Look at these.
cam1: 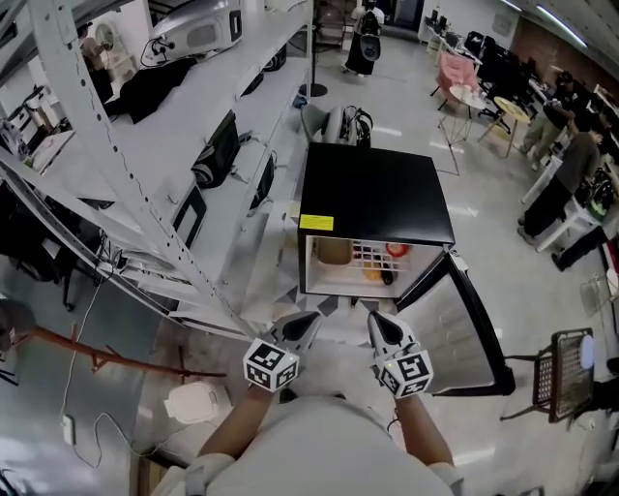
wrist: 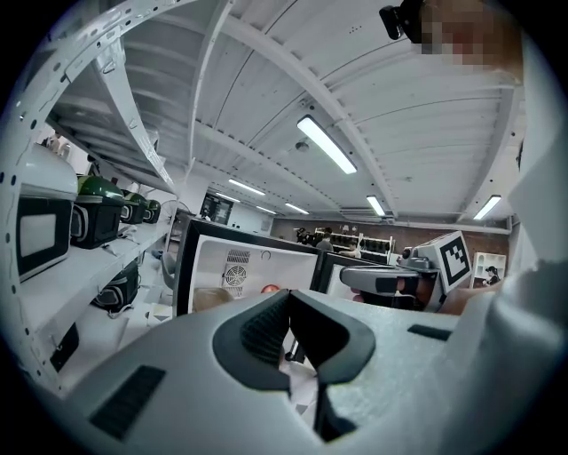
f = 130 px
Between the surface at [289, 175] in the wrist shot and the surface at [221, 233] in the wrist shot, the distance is 11 ft.
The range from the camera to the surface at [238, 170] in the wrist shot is 12 ft.
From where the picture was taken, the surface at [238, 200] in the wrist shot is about 14 ft away.
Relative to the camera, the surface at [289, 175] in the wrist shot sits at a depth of 11 ft.
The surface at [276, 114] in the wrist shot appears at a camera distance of 5 ft.
